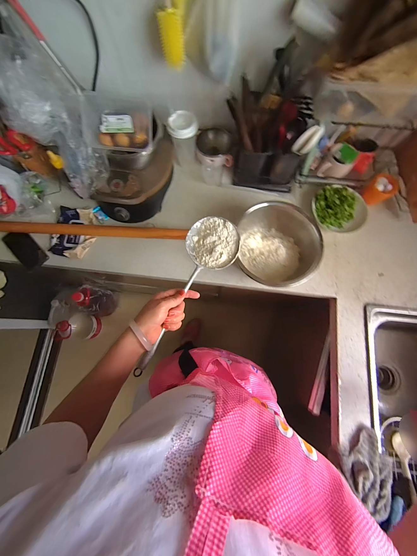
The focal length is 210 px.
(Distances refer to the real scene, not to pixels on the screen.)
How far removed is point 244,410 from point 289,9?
734mm

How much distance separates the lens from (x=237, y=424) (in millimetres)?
227

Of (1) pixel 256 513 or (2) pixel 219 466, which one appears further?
(2) pixel 219 466

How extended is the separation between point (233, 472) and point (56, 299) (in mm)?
1276

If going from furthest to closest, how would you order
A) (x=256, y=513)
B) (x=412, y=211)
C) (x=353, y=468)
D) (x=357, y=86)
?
(x=412, y=211) → (x=353, y=468) → (x=357, y=86) → (x=256, y=513)

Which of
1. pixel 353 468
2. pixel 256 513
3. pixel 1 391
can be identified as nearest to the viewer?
pixel 256 513

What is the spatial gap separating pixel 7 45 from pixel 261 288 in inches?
32.40

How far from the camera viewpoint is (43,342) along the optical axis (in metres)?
1.27

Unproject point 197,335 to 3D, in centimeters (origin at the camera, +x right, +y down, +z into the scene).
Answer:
(-7.0, 36.6, 136.0)

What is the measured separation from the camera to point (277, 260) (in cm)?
63.8

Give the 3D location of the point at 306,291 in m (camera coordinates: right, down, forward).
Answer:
(0.303, 0.040, 0.654)

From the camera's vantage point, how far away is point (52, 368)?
125.6 centimetres

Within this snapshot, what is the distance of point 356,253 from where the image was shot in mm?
680

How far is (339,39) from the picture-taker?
434 mm

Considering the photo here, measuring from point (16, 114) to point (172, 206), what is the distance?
0.41 m

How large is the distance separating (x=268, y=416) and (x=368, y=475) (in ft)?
1.74

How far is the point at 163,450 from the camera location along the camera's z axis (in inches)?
7.34

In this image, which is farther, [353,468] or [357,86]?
[353,468]

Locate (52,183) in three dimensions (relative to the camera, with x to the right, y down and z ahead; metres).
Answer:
(-0.512, -0.312, 0.696)

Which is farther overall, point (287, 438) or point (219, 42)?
point (219, 42)

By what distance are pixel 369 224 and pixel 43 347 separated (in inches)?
67.44

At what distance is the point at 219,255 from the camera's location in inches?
18.48

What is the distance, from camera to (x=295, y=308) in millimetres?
1282
